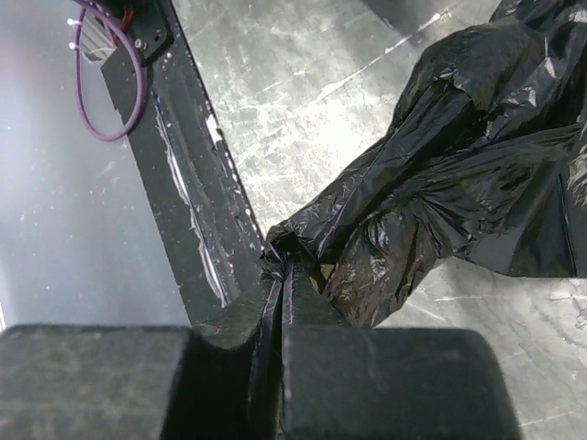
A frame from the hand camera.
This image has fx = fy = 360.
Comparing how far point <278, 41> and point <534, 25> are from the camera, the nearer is point <534, 25>.
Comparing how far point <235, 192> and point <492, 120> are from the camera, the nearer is point <492, 120>.
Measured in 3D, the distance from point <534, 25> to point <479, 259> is 0.14 m.
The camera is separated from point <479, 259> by 0.23 m.
